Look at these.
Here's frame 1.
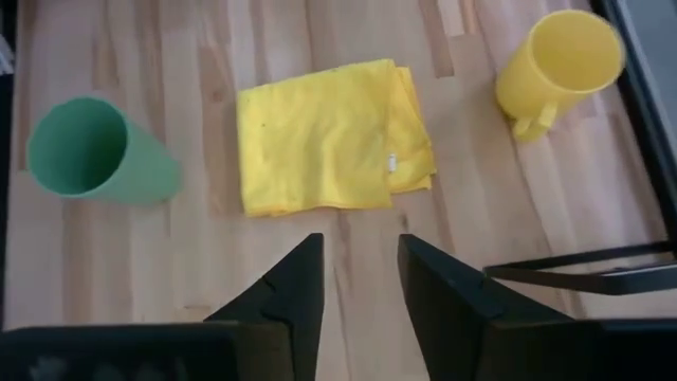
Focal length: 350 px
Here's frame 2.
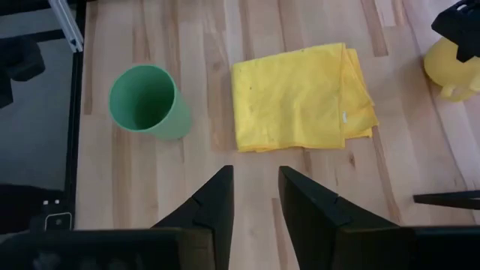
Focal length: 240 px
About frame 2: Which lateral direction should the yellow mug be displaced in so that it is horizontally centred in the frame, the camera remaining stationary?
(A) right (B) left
B
